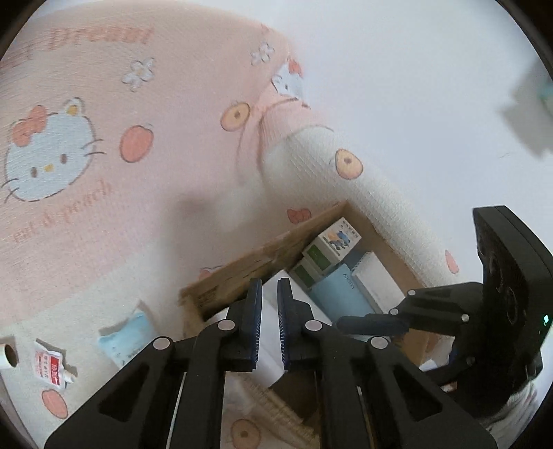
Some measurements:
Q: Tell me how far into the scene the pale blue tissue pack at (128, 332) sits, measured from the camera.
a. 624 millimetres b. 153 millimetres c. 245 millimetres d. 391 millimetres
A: c. 245 millimetres
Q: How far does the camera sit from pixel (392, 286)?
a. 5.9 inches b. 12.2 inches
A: b. 12.2 inches
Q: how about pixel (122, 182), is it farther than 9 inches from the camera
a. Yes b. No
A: a. Yes
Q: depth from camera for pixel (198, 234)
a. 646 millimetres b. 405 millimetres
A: b. 405 millimetres
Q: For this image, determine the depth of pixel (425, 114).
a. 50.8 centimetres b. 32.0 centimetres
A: b. 32.0 centimetres
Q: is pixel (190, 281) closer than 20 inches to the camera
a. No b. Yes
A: b. Yes
